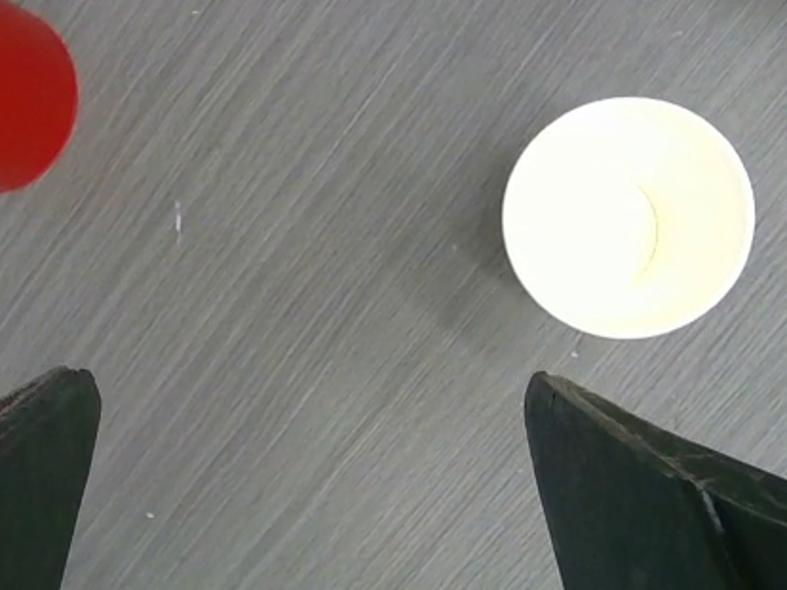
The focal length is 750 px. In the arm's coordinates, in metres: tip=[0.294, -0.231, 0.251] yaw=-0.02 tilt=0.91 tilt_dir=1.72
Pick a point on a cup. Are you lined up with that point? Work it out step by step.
Cup: pixel (626, 204)
Spot straight below the gripper: (411, 337)
Error right in the picture ≈ 0.103 m
Error up in the picture ≈ 0.064 m
Picture right, in the arm's axes = (cos(yaw), sin(yaw)) = (cos(-0.02), sin(-0.02)) = (1.000, -0.020)
Picture up, in the arm's axes = (-sin(yaw), cos(yaw)) = (0.020, 1.000)
Move = error right × picture right + error up × picture up = 0.103 × (1.000, -0.020) + 0.064 × (0.020, 1.000) = (0.104, 0.062) m
Target = tip + move = (0.294, -0.231) + (0.104, 0.062) = (0.398, -0.169) m
Length of the move = √(0.104² + 0.062²) = 0.121 m
Lined up (within 0.02 m)? 0.121 ≥ 0.02, so no
